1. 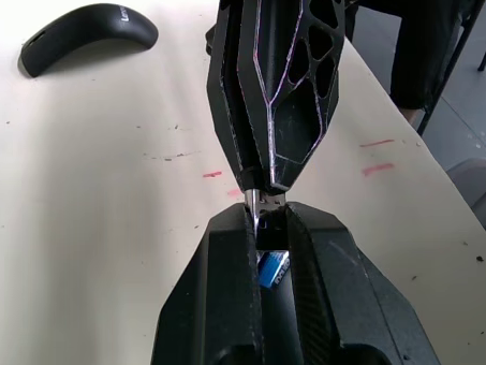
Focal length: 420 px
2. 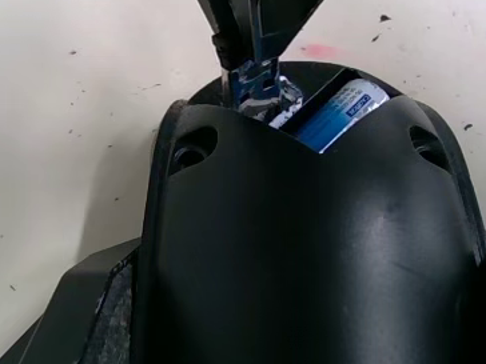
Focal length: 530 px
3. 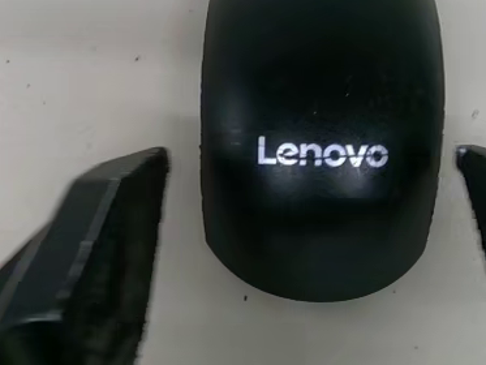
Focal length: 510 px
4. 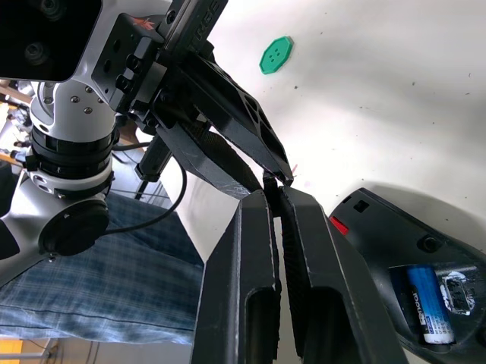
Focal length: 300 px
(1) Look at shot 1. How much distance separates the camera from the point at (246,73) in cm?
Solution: 10.2 centimeters
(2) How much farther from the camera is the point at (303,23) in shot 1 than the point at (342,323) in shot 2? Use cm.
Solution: 2.8 centimeters
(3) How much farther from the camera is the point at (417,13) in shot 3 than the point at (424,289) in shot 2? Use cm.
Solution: 3.1 centimeters
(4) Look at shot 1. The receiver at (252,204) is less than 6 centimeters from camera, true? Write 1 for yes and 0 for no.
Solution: 0
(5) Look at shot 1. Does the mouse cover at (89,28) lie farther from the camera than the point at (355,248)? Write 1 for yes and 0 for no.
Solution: 1
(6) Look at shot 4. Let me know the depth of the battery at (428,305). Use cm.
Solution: 14.1 centimeters
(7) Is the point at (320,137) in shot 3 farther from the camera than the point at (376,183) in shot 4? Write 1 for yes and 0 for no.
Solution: 0
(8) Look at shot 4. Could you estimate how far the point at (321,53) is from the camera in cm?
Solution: 28.9 centimeters
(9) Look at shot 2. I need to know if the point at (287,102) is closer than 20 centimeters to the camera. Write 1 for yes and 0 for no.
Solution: 1
